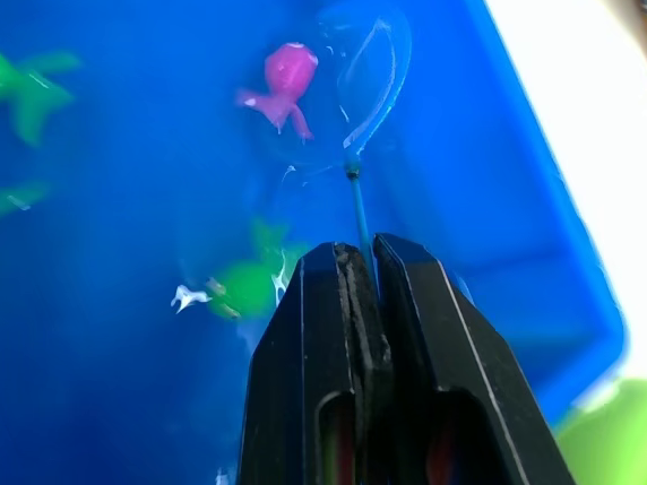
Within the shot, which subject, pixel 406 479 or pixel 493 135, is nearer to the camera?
pixel 406 479

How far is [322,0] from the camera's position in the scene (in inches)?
7.25

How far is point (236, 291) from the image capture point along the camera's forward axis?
14.6 centimetres

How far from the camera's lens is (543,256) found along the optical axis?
0.151 m

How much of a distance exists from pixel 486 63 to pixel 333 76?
5.8cm

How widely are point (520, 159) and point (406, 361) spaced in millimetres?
111

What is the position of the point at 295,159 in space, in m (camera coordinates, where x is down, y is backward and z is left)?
(-0.031, -0.165, 0.010)

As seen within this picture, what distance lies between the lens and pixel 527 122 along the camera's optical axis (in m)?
0.146

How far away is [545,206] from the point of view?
0.481 ft

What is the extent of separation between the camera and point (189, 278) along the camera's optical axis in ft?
0.461

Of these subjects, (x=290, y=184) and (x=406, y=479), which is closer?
(x=406, y=479)

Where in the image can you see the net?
(362, 74)

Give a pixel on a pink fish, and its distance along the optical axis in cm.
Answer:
(282, 81), 16.3 cm

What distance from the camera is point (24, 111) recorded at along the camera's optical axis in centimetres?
12.8

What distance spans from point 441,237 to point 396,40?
0.077 metres

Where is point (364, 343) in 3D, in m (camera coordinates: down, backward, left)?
(0.014, -0.064, -0.006)

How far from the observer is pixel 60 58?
0.137 metres

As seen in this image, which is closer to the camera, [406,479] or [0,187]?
[406,479]
